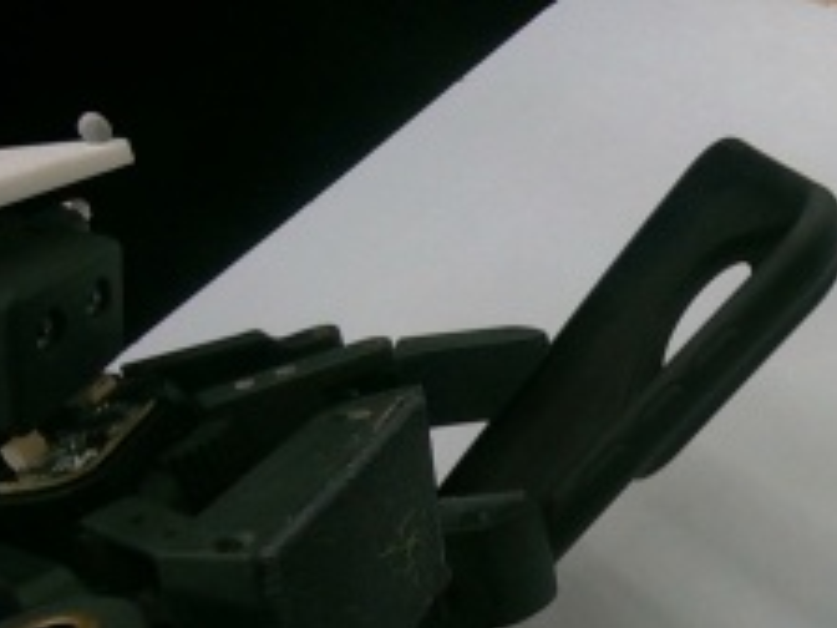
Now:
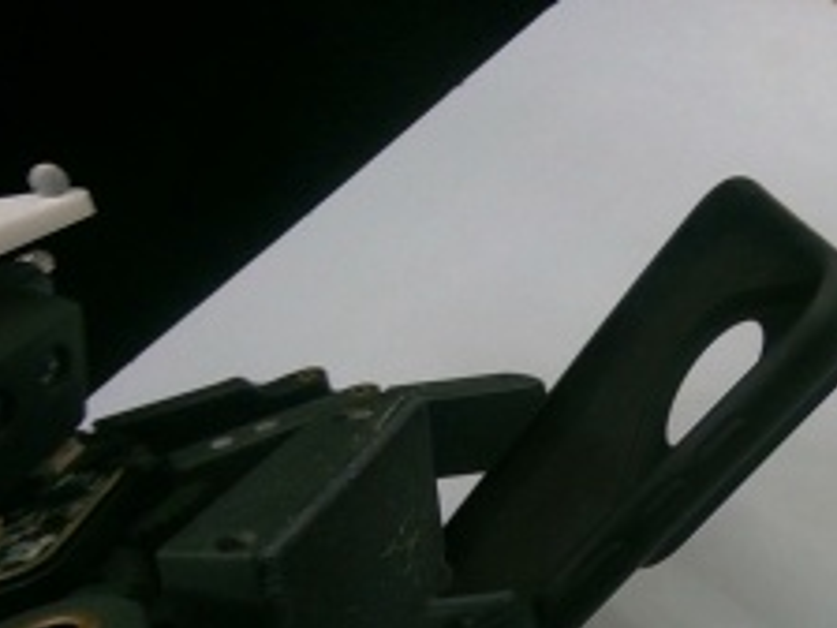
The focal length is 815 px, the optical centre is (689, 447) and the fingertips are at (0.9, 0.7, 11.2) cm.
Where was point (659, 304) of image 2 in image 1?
[658, 250]
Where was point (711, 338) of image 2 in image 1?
[705, 281]
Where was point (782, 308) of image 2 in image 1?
[768, 244]
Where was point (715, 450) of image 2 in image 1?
[710, 357]
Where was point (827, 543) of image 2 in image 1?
[817, 503]
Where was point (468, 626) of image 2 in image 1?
[484, 519]
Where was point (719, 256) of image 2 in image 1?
[711, 206]
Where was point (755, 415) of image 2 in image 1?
[748, 325]
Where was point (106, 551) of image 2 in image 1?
[140, 472]
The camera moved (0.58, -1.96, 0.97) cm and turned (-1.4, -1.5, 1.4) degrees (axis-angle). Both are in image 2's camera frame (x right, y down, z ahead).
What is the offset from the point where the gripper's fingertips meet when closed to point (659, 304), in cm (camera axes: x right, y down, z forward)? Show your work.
Match in image 1: (658, 250)
Lens distortion: small
With the camera's turn undone = (658, 250) rotated by (1.4, 1.5, -1.4) degrees = (674, 230)
Parallax in y = 230 - 304 = -74 px
Pixels from centre = 230 - 447 = -217 px
Depth = (focal length * move down - pixels from centre * move ahead) / parallax = (815 * (-1.96) - (-217) * 0.97) / (-74) = (-1597.4 - (-210.49)) / (-74) = -1386.91 / (-74) = 18.7 cm
Right of the camera = (x - centre x) * depth / focal length = (659 - 689) * 18.7 / 815 = -0.7 cm
Down from the camera = (y - centre y) * depth / focal length = (304 - 447) * 18.7 / 815 = -3.3 cm
From the fingertips = (right, down, depth) - fingertips = (-0.7, -3.3, 18.7) - (0.9, 0.7, 11.2) = (-1.6, -4.0, 7.5) cm
Would the fingertips close on that exact spot? no
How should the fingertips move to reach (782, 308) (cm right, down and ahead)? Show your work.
Match in image 1: (768, 244)
Lens distortion: small
With the camera's turn undone = (768, 244) rotated by (1.4, 1.5, -1.4) degrees = (785, 220)
Parallax in y = 220 - 308 = -88 px
Pixels from centre = 220 - 447 = -227 px
Depth = (focal length * move down - pixels from centre * move ahead) / parallax = (815 * (-1.96) - (-227) * 0.97) / (-88) = (-1597.4 - (-220.19)) / (-88) = -1377.21 / (-88) = 15.7 cm
Right of the camera = (x - centre x) * depth / focal length = (782 - 689) * 15.7 / 815 = 1.8 cm
Down from the camera = (y - centre y) * depth / focal length = (308 - 447) * 15.7 / 815 = -2.7 cm
From the fingertips = (right, down, depth) - fingertips = (1.8, -2.7, 15.7) - (0.9, 0.7, 11.2) = (0.9, -3.4, 4.5) cm
Would the fingertips close on that exact spot? no
